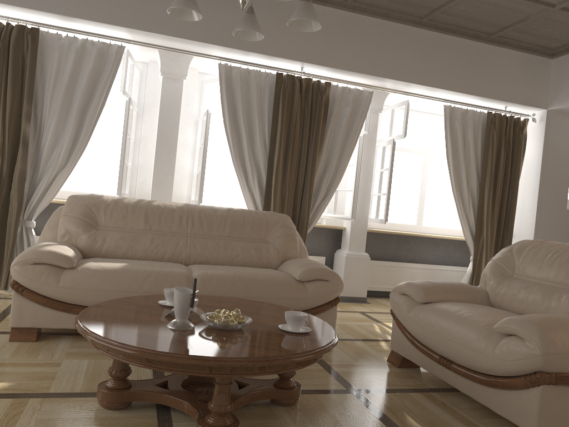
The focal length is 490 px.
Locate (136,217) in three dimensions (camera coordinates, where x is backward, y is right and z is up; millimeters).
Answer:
(-3634, -1088, -31)

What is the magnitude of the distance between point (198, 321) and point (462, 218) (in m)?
3.94

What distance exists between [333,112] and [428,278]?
243 centimetres

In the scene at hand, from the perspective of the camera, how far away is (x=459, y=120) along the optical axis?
5261 mm

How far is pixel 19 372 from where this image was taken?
2.42 metres

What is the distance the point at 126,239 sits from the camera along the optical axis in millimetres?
3517

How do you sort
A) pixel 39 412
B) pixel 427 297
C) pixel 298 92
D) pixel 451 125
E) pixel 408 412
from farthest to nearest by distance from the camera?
pixel 451 125 > pixel 298 92 > pixel 427 297 > pixel 408 412 > pixel 39 412

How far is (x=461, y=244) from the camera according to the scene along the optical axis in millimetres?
6199

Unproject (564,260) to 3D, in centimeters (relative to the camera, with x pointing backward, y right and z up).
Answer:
(-276, 157, -26)

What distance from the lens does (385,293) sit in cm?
591

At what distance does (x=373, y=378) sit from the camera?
2.86 m

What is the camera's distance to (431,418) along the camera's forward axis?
2.36 meters

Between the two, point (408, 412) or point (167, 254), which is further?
point (167, 254)

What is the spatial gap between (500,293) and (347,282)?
7.88 ft

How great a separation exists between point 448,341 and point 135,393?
1584 millimetres

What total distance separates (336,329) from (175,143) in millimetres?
2327

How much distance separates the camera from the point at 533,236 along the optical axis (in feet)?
17.7

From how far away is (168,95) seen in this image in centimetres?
474

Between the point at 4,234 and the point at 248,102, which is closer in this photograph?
the point at 4,234

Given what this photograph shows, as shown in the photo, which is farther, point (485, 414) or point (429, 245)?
point (429, 245)

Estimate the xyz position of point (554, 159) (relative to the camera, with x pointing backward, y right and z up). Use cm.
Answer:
(-545, 299, 60)

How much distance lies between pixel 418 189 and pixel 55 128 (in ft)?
13.6

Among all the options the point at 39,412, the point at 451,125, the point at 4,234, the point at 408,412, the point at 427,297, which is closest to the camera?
the point at 39,412
